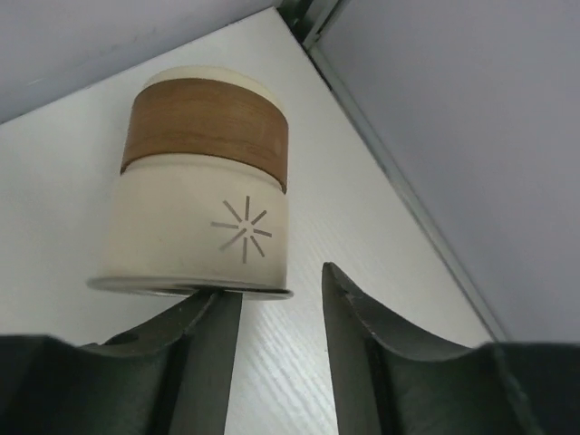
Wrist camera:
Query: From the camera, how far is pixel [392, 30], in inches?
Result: 8.6 in
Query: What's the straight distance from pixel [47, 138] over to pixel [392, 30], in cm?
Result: 20.2 cm
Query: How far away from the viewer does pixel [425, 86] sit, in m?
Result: 0.224 m
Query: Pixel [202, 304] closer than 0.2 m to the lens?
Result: yes
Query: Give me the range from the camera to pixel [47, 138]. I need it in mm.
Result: 163 mm
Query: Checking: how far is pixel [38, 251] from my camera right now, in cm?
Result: 15.5 cm
